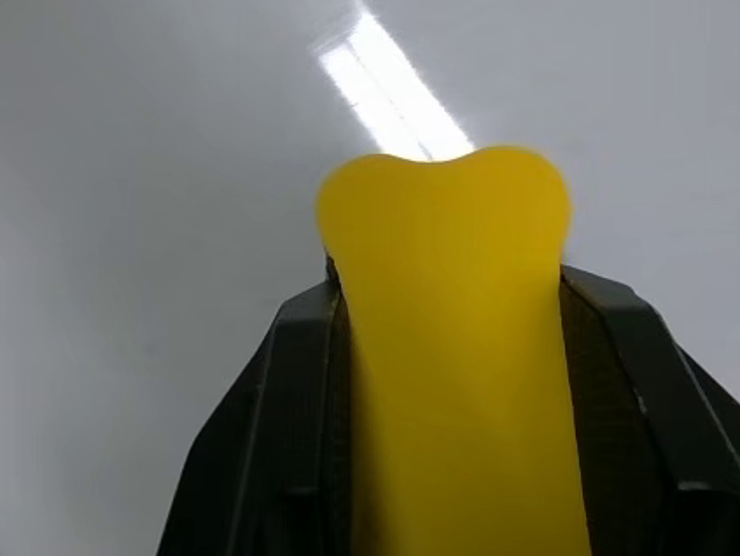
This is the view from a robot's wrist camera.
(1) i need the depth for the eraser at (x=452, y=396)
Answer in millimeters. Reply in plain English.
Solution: Relative to the camera, the eraser at (x=452, y=396) sits at a depth of 86 millimeters.
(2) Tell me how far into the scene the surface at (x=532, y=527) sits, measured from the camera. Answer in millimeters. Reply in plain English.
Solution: Relative to the camera, the surface at (x=532, y=527) sits at a depth of 80 millimeters.
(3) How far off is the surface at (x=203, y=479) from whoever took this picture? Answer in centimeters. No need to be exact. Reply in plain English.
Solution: The surface at (x=203, y=479) has a depth from the camera of 7 centimeters.
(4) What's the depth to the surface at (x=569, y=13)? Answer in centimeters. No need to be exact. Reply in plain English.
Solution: The range from the camera to the surface at (x=569, y=13) is 12 centimeters.
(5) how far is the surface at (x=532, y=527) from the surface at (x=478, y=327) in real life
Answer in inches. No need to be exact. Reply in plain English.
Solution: In the real scene, the surface at (x=478, y=327) and the surface at (x=532, y=527) are separated by 1 inch, point to point.
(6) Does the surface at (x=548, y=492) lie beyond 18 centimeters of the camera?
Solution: No.
